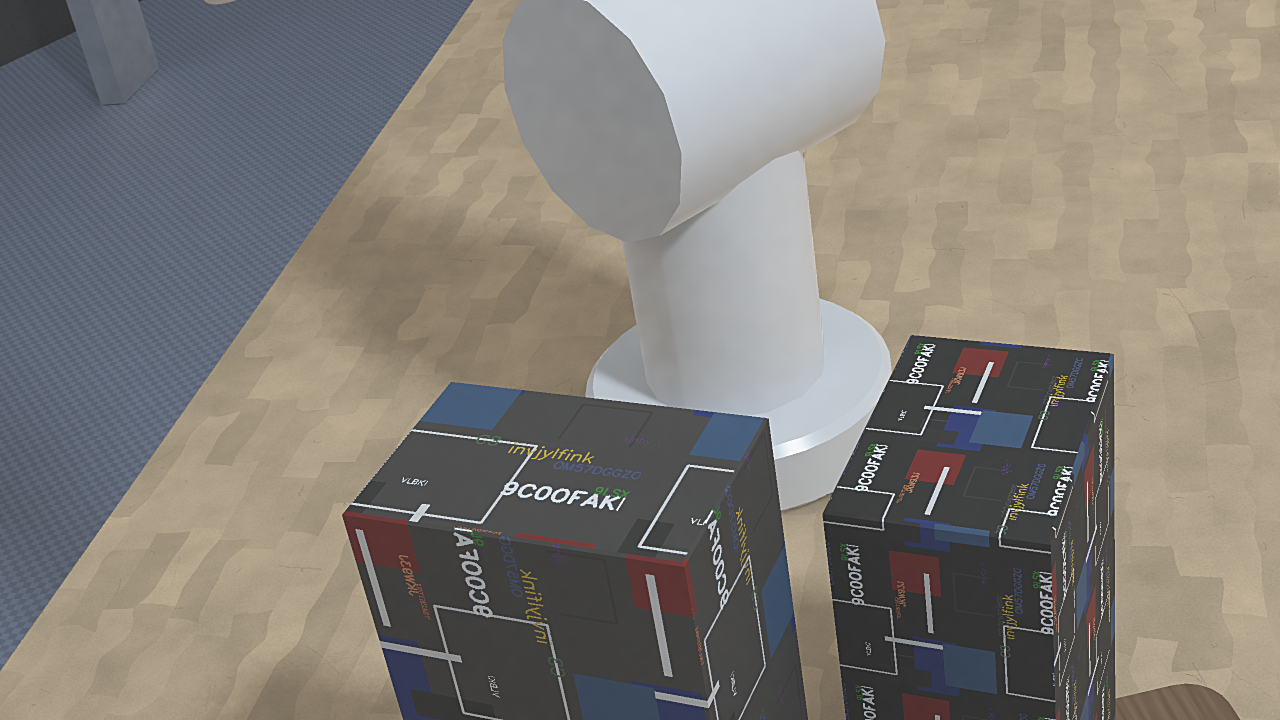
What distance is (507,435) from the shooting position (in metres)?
0.505

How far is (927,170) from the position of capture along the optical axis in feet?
3.306

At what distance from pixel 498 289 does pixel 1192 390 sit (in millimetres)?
367

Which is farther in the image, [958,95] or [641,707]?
[958,95]

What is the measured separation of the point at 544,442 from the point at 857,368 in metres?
0.316

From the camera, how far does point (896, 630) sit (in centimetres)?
51.9

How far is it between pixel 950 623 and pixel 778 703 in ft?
0.187

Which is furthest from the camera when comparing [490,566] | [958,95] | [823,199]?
[958,95]

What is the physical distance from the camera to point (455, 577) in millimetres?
482

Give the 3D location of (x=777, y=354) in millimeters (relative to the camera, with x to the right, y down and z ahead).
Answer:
(58, -2, 760)

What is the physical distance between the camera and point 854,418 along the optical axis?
0.763 metres

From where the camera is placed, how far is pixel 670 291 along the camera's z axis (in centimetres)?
74.4

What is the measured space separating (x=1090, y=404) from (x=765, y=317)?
9.31 inches

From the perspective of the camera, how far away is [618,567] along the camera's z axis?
455 millimetres

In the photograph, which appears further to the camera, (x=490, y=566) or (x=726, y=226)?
(x=726, y=226)

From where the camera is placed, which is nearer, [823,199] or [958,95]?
[823,199]

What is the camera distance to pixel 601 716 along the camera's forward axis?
49.1 cm

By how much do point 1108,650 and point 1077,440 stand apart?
117 millimetres

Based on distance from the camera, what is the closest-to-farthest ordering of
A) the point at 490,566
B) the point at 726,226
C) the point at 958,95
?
the point at 490,566 < the point at 726,226 < the point at 958,95

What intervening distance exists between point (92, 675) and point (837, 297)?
0.401 meters

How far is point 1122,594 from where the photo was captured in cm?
69.5

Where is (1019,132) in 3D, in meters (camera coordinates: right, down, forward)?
(0.218, -0.131, 1.030)

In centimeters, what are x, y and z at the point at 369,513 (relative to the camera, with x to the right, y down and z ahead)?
(-7.3, 4.1, 48.3)
